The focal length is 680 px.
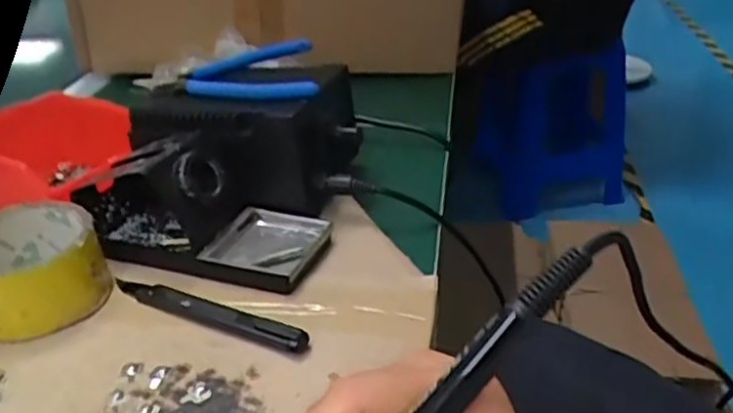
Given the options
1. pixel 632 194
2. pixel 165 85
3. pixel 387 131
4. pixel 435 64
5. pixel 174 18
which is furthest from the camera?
pixel 632 194

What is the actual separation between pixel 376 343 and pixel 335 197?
0.475 feet

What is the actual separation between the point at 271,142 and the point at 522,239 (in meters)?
1.060

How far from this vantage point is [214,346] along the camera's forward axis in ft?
1.297

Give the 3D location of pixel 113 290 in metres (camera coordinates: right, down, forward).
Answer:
(-0.162, 0.054, 0.442)

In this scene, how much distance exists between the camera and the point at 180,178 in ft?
1.446

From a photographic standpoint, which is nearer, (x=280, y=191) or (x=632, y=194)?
(x=280, y=191)

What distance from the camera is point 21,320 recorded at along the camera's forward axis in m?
0.401

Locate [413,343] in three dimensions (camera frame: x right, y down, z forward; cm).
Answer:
(2.7, 7.9, 39.5)

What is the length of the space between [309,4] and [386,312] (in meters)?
0.704

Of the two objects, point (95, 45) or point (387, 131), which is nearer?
point (387, 131)

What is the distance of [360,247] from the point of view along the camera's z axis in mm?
474

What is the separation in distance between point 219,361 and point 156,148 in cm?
16.8

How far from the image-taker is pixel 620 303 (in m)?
1.326

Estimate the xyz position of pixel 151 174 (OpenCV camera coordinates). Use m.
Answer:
(-0.135, -0.020, 0.431)

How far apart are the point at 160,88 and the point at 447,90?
0.332 m

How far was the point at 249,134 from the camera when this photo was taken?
0.473 metres

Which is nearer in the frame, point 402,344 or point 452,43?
point 402,344

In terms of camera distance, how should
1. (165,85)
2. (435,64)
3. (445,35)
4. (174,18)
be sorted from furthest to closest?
(435,64) > (445,35) > (174,18) > (165,85)

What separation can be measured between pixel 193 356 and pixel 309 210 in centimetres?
14.1

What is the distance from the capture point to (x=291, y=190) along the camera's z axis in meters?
0.487

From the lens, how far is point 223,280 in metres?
0.447

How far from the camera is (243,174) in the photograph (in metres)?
0.493
